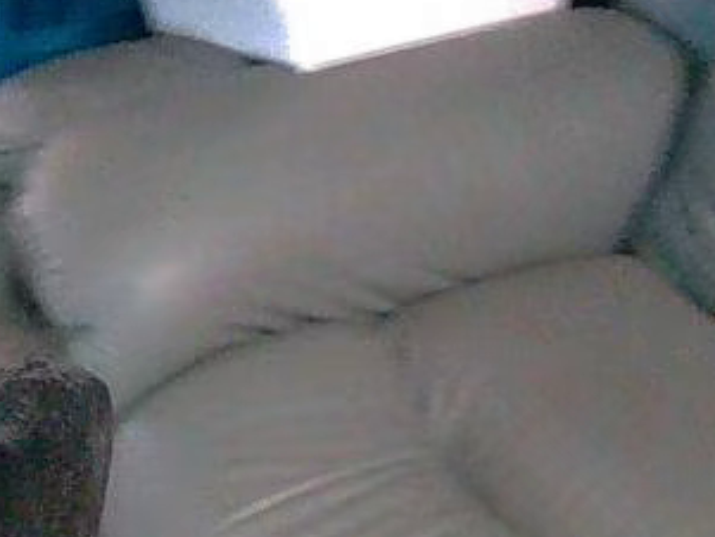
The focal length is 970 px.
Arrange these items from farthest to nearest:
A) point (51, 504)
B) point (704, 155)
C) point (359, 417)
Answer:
point (704, 155) → point (359, 417) → point (51, 504)

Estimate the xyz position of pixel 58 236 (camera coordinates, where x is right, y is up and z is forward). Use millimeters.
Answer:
(-221, 23, 723)

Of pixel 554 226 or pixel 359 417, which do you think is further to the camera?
pixel 554 226

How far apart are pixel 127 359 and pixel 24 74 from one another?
1.327 ft

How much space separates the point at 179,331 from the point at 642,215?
0.445m

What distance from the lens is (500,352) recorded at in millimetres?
740

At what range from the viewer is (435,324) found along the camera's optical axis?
2.543ft

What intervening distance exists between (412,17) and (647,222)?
28.1 centimetres

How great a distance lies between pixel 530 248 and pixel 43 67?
1.652ft

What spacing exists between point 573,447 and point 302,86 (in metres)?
0.380

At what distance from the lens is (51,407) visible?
0.086m

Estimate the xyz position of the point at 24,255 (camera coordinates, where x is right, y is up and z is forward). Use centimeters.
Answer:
(-25.5, 0.9, 74.9)

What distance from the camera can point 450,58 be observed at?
88.1 centimetres

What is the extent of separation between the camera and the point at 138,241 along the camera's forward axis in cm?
70.4

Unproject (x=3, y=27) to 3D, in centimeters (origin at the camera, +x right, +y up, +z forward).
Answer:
(-36.8, 25.0, 102.9)

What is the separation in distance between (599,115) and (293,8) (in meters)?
0.284

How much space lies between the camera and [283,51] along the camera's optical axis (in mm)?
850

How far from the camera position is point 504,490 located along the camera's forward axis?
2.091 feet

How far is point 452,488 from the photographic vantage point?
24.87 inches

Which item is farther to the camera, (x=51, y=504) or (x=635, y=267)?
(x=635, y=267)

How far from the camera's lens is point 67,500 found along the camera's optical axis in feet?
0.284

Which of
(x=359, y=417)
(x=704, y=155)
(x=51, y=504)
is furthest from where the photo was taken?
(x=704, y=155)

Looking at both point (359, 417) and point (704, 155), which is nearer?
point (359, 417)
